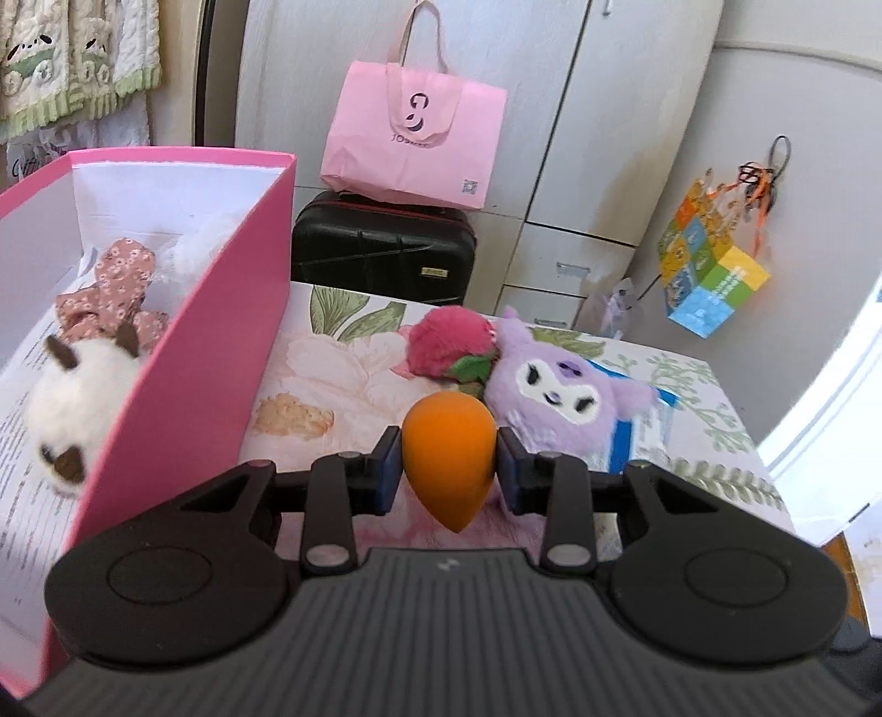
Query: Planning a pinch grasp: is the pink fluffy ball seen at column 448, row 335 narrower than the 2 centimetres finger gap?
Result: nope
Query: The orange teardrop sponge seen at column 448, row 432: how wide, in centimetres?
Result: 3.1 centimetres
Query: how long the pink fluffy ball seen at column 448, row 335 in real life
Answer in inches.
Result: 2.2 inches
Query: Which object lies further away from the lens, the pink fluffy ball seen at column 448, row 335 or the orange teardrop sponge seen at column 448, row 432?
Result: the pink fluffy ball
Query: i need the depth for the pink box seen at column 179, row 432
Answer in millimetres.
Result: 109 millimetres
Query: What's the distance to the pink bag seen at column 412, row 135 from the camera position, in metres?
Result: 0.684 metres
